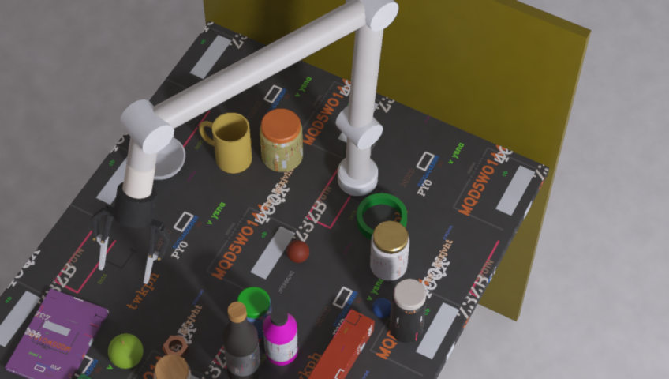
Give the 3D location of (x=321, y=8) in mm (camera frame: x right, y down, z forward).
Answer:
(-25, -351, 2651)

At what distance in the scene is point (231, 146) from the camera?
8.520 feet

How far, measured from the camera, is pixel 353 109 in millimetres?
2447

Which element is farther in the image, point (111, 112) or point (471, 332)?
point (111, 112)

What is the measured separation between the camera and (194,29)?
3.70 metres

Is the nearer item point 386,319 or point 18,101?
point 386,319

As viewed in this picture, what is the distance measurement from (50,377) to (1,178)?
112.8 cm

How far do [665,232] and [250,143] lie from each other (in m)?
1.22

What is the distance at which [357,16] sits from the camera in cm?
222.0

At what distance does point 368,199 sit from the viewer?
2614 mm

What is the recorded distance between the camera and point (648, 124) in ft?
11.60

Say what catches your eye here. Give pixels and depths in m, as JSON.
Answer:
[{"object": "bottle", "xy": [280, 337], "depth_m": 2.369}, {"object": "nut", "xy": [174, 342], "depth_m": 2.465}]

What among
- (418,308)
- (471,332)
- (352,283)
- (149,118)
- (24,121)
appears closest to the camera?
(149,118)

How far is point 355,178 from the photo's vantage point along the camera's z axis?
2.62 metres

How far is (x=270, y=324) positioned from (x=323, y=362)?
0.12m

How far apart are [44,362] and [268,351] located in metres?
0.40

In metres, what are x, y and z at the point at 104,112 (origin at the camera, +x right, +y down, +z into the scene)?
(-0.596, -0.199, 3.551)

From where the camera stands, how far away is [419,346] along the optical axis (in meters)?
2.47
